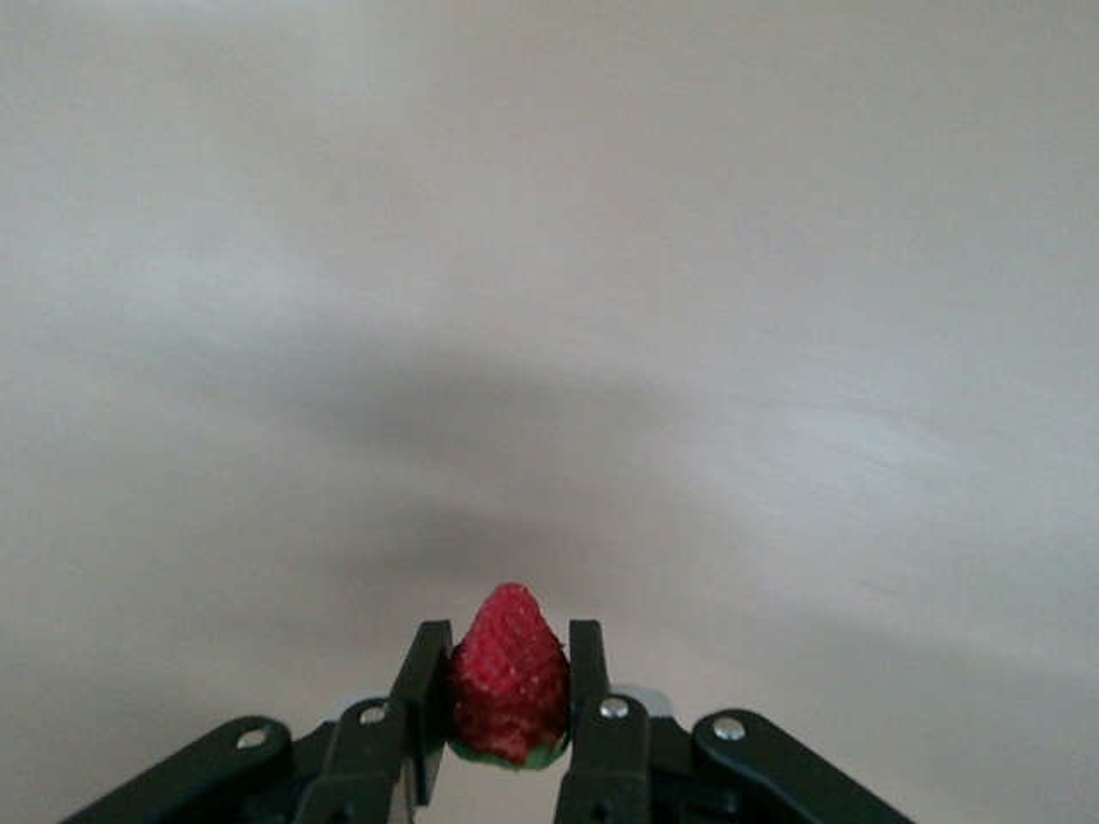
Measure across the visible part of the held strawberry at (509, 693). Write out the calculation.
Actual span ≈ 3.8 cm
Endpoints: (509, 584), (509, 763)
Span in pixels = 763 - 584 = 179 px
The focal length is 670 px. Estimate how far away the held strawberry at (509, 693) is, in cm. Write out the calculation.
Distance from the camera = focal length * actual span / span in pixels = 670 * 3.8 / 179 = 14.2 cm
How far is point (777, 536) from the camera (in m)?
0.27
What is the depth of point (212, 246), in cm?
29.7
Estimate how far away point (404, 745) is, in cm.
11.1
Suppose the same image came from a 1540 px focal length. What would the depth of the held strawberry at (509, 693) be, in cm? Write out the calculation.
Distance from the camera = focal length * actual span / span in pixels = 1540 * 3.8 / 179 = 32.7 cm
